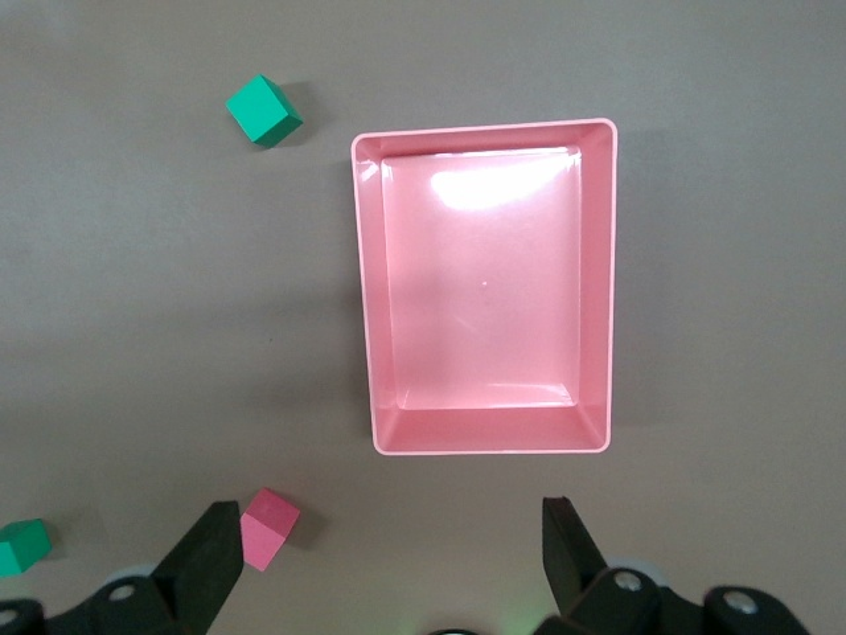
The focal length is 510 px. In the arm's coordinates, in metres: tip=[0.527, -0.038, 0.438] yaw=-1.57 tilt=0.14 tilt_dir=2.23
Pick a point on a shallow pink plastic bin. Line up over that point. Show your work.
Shallow pink plastic bin: at (485, 224)
Going straight down, the gripper lands at: (454, 295)
Error right in the picture ≈ 0.035 m
Error up in the picture ≈ 0.081 m
Picture right, in the arm's axes = (cos(yaw), sin(yaw)) = (cos(-1.57), sin(-1.57)) = (0.001, -1.000)
Picture up, in the arm's axes = (-sin(yaw), cos(yaw)) = (1.000, 0.001)
Move = error right × picture right + error up × picture up = 0.035 × (0.001, -1.000) + 0.081 × (1.000, 0.001) = (0.081, -0.035) m
Target = tip + move = (0.527, -0.038) + (0.081, -0.035) = (0.608, -0.073) m
Distance to move = √(0.081² + (-0.035)²) = 0.088 m
Lined up already (within 0.02 m)? 0.088 ≥ 0.02, so no
